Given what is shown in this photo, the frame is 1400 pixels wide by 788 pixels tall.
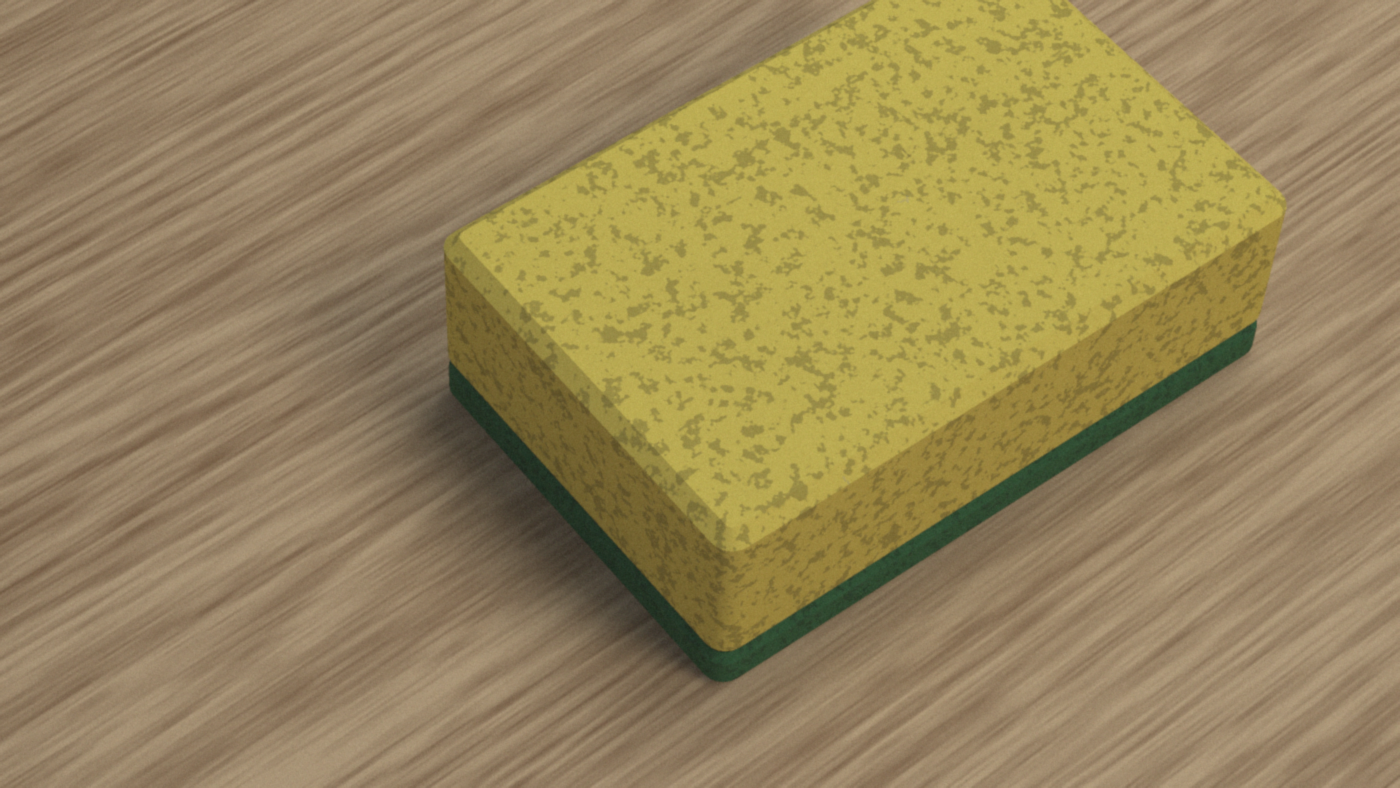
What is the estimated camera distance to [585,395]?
1.426ft

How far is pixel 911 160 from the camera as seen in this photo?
457 mm

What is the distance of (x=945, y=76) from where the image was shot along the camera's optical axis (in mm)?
466

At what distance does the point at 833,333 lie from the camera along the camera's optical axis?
17.32 inches

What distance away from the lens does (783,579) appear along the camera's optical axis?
1.427 ft

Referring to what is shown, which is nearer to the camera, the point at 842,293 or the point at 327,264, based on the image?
the point at 842,293

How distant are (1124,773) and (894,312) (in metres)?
0.063

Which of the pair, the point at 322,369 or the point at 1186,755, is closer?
the point at 1186,755

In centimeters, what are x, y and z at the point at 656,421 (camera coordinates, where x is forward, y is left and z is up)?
(43.1, 0.5, -0.3)

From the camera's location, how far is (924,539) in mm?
454

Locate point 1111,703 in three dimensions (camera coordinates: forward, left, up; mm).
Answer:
(446, -51, -38)

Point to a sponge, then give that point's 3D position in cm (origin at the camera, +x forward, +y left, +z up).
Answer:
[853,307], at (44.2, -1.9, 1.1)

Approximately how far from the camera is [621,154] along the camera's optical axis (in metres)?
0.456

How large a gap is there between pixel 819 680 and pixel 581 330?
2.07 inches

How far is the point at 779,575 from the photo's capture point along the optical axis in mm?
433

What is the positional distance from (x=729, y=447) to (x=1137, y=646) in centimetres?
6.1

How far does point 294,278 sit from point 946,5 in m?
0.094
